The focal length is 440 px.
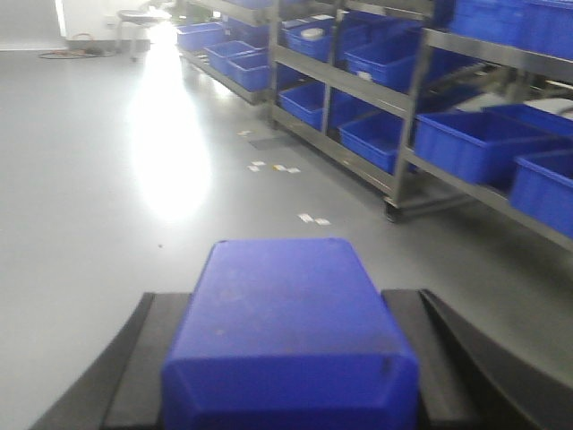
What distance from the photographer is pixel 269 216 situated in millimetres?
2056

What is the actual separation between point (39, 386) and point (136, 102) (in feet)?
8.50

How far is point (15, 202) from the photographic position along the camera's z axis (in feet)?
6.60

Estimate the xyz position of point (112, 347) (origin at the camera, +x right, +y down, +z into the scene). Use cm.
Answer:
(-3.5, 3.0, 8.9)

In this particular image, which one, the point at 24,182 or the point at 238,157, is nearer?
the point at 24,182

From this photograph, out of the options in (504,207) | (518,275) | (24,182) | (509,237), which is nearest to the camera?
(504,207)

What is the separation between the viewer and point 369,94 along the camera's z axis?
215.9 centimetres

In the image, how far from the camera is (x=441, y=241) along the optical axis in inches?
76.57

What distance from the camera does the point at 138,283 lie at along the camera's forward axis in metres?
1.59

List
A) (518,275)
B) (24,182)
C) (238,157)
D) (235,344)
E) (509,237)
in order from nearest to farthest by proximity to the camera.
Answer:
(235,344), (518,275), (509,237), (24,182), (238,157)

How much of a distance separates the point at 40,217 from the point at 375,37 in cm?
204.0

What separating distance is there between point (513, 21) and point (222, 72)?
2.36 meters

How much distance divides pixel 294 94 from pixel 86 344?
6.737 ft

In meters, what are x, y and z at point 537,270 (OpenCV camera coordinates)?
(0.997, 0.287, 1.793)

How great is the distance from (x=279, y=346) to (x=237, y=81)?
3.29 meters

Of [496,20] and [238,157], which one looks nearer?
[496,20]

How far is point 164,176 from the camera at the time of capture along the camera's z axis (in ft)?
7.69

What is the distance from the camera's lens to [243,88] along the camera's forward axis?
3153 millimetres

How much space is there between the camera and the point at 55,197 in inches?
81.81

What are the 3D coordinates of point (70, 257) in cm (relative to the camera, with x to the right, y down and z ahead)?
(-83.4, 22.1, 168.9)

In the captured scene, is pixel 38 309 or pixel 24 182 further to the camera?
pixel 24 182

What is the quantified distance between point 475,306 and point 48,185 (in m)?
1.98

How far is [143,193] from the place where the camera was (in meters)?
2.17
